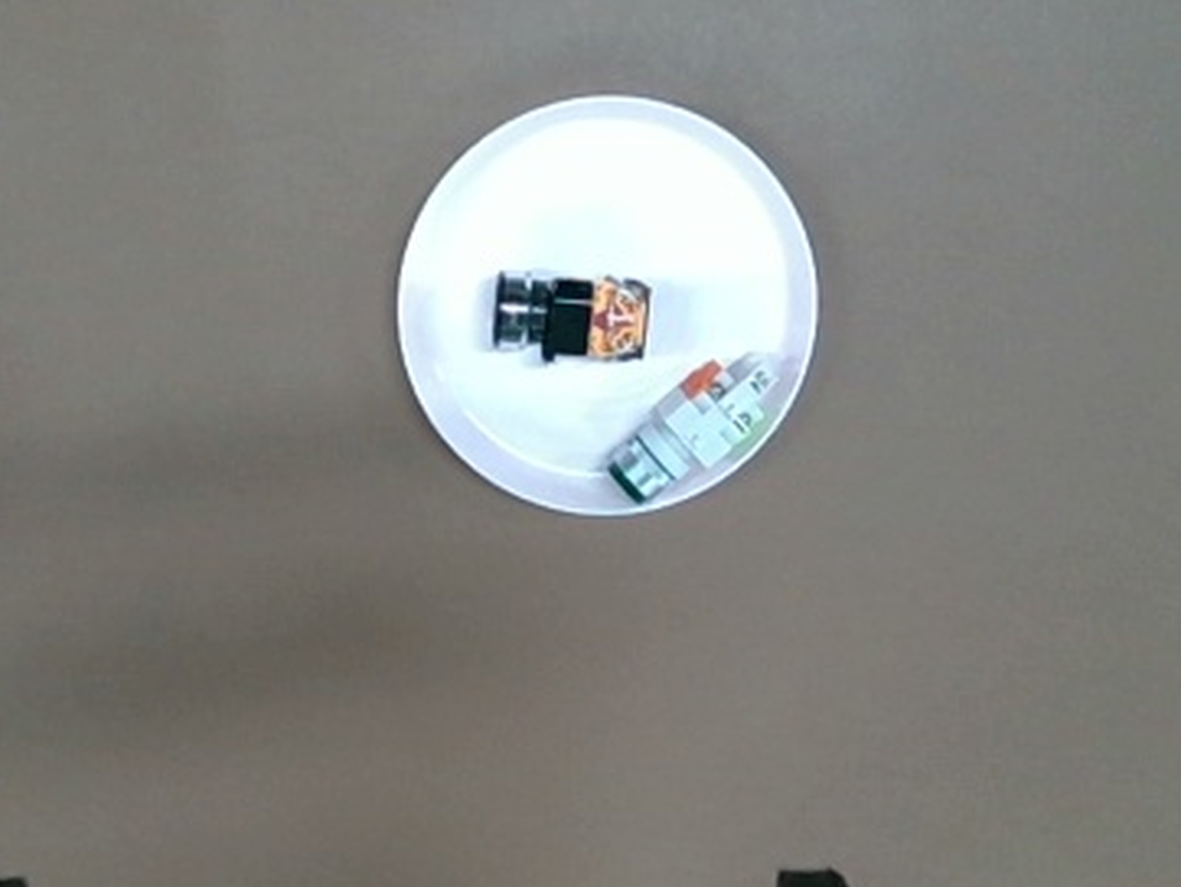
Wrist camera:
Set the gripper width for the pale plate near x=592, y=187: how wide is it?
About 0.185 meters across.
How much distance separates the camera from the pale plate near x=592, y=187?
Roughly 0.561 meters from the viewpoint.
